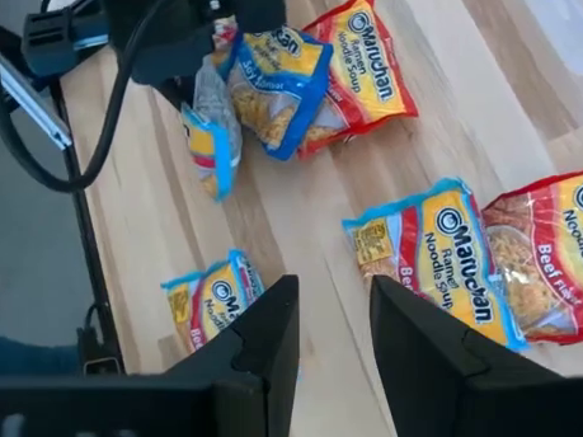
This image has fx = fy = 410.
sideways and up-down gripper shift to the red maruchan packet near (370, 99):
Right: 5.6 cm, then up: 2.9 cm.
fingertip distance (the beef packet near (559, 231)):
28.3 cm.
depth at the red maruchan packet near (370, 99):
38.0 cm.
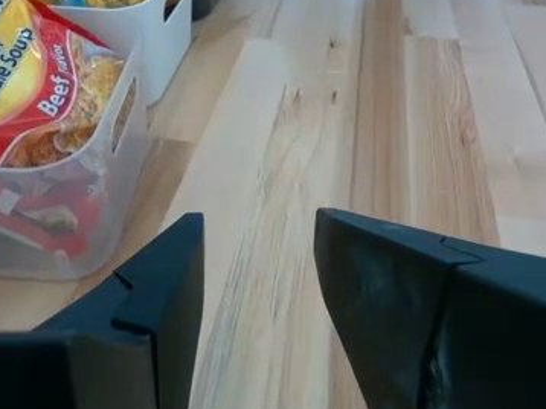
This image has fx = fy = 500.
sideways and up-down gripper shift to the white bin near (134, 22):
Left: 5.9 cm, then up: 2.5 cm.
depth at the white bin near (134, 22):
30.7 cm.
